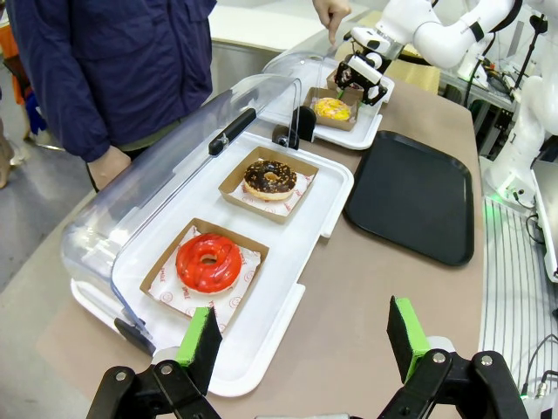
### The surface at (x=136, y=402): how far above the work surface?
It's 29.6cm up.

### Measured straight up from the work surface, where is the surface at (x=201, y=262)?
Its height is 3.7cm.

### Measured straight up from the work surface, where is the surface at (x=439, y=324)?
Its height is 0.0cm.

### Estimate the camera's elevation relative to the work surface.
The camera is at 40.5cm.

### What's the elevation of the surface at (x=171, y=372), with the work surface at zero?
It's 29.7cm up.

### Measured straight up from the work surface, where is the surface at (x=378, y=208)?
It's 0.0cm up.

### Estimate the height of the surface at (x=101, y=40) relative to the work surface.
Its height is 25.1cm.

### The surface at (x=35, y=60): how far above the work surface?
It's 26.0cm up.

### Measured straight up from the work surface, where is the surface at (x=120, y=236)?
Its height is 17.0cm.

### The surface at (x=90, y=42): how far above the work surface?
Its height is 25.2cm.

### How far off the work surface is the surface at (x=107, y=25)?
It's 27.7cm up.

